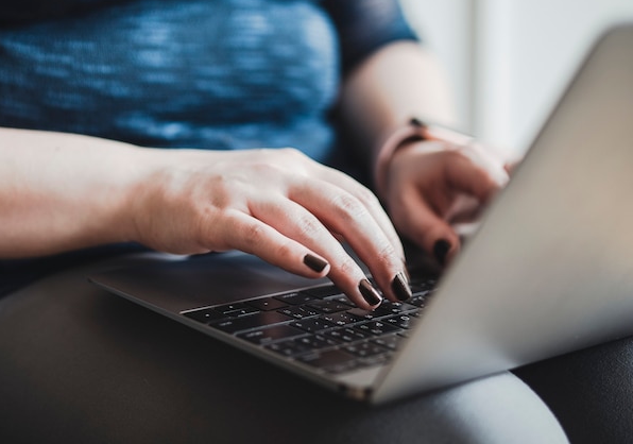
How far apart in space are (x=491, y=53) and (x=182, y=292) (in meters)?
1.36

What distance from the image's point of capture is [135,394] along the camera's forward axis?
1.44 ft

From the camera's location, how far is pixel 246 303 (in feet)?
1.53

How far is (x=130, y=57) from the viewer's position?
685 mm

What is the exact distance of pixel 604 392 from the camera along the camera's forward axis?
1.44 feet

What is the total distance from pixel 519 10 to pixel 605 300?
4.59 feet

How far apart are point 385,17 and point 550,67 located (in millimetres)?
782

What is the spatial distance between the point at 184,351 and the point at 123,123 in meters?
0.30

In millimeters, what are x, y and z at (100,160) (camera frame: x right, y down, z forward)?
(-157, -44, 556)

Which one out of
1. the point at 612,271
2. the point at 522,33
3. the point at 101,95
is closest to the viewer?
the point at 612,271

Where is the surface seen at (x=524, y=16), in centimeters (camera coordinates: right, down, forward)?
(45, -45, 166)

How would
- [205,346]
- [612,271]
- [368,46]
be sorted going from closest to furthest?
[612,271] < [205,346] < [368,46]

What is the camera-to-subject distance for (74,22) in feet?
2.21

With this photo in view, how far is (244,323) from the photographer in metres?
0.42

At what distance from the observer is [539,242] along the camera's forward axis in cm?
33

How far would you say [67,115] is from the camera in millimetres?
659

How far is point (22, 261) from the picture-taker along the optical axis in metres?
0.63

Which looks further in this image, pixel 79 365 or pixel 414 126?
pixel 414 126

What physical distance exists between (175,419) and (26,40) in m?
0.39

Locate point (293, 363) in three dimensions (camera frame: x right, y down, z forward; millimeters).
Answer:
(-10, 64, 347)

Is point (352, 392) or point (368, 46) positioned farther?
point (368, 46)

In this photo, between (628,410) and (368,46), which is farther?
(368,46)

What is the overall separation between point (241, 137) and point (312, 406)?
0.45 m
